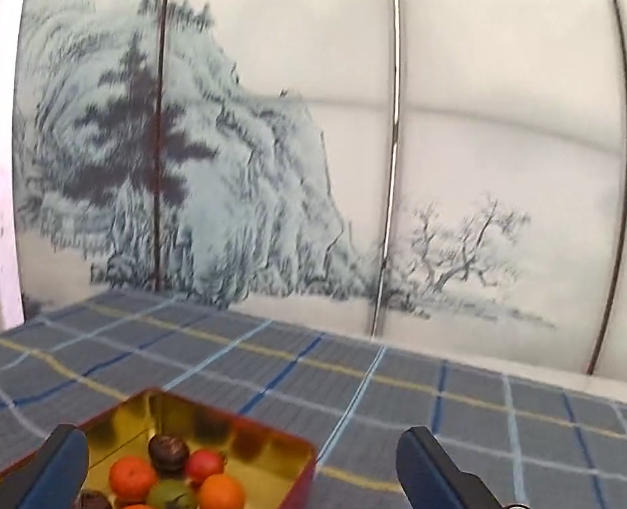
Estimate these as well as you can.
(1) Is it the case that the gold-lined tin tray @ (291, 452) is closer to the camera than the green fruit @ (174, 501)? Yes or no?
Solution: no
(2) Report the depth value at the surface at (343, 348).
Solution: 64.1 cm
(3) Depth-wise, which is further back, the surface at (234, 448) or the surface at (354, 21)?
Solution: the surface at (354, 21)
(4) If I'm looking through this camera, how far away is the surface at (489, 153)?
Solution: 73.3 cm
(5) Find out if the surface at (128, 371) is farther than 20 cm from the camera
Yes or no?
Solution: yes
